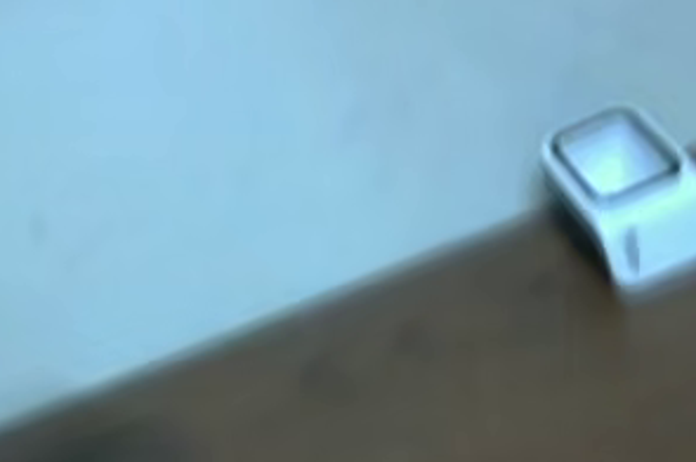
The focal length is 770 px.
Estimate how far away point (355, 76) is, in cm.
61.0
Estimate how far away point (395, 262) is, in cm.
69.4
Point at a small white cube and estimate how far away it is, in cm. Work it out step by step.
Location: (638, 194)
Opposite edges: (592, 117), (683, 269)
Size in the image = sqrt((683 - 592)**2 + (269 - 117)**2) = 177 px
Real size ~ 13.5 cm
Distance from the camera = focal length * real size / size in the image = 770 * 13.5 / 177 = 58.7 cm
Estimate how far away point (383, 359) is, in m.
0.596
